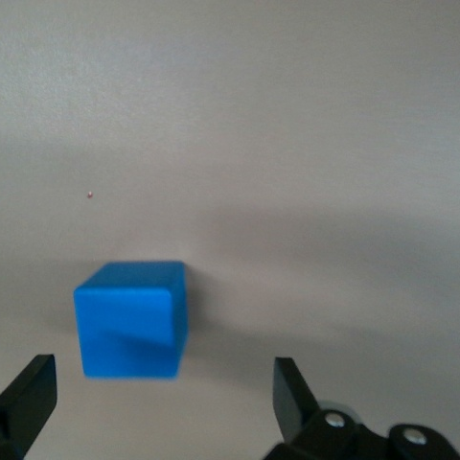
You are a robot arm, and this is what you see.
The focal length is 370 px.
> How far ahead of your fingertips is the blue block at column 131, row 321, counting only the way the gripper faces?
2.1 centimetres
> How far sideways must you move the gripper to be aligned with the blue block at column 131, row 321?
1.9 centimetres left
